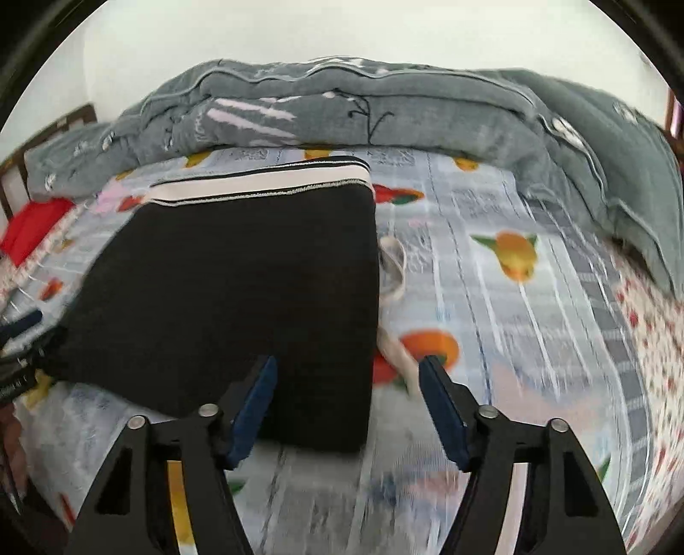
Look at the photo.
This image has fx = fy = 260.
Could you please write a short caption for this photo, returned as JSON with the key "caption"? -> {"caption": "A robot gripper reaching towards a black cloth item with a pale band, spread out on a patterned cover"}
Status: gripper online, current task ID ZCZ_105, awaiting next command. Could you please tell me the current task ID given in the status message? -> The current task ID is ZCZ_105.
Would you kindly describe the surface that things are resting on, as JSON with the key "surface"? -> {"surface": "a bed-like surface with a light grey-blue cover printed with fruit"}
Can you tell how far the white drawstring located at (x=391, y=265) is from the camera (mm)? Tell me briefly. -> Somewhere near 217 millimeters.
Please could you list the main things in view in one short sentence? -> In view are a black cloth item with a pale band, a white cord, a fruit-print cover, a bunched grey blanket, a red item at the left and black gripper parts with blue pads.
